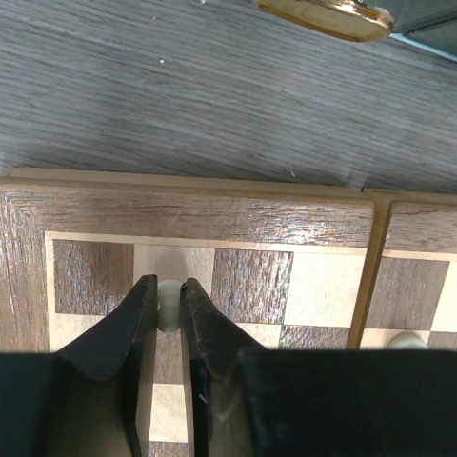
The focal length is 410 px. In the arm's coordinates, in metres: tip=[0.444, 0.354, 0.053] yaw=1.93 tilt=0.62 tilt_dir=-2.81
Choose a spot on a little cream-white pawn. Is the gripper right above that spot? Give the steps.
Little cream-white pawn: pixel (169, 286)
Going straight down, the gripper lands at: (166, 283)
Offset right in the picture: about 0.001 m
Offset up in the picture: about 0.000 m
Picture right, in the arm's axes = (cos(yaw), sin(yaw)) = (cos(1.93), sin(1.93)) = (-0.352, 0.936)
Picture up, in the arm's axes = (-sin(yaw), cos(yaw)) = (-0.936, -0.352)
Move = offset right * picture right + offset up * picture up = 0.001 * (-0.352, 0.936) + 0.000 * (-0.936, -0.352) = (0.000, 0.001) m
Goal = tip + move = (0.444, 0.354) + (0.000, 0.001) = (0.444, 0.355) m
Distance to move = sqrt(0.000^2 + 0.001^2) = 0.001 m
Lined up (within 0.02 m)? 0.001 < 0.02, so yes
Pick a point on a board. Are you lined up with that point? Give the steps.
Board: pixel (86, 228)
Going straight down, the gripper lands at: (166, 283)
Offset right in the picture: about -0.029 m
Offset up in the picture: about 0.019 m
Picture right, in the arm's axes = (cos(yaw), sin(yaw)) = (cos(1.93), sin(1.93)) = (-0.352, 0.936)
Picture up, in the arm's axes = (-sin(yaw), cos(yaw)) = (-0.936, -0.352)
Move = offset right * picture right + offset up * picture up = -0.029 * (-0.352, 0.936) + 0.019 * (-0.936, -0.352) = (-0.008, -0.034) m
Goal = tip + move = (0.444, 0.354) + (-0.008, -0.034) = (0.436, 0.320) m
Distance to move = sqrt((-0.008)^2 + (-0.034)^2) = 0.035 m
Lined up (within 0.02 m)? 0.035 >= 0.02, so no
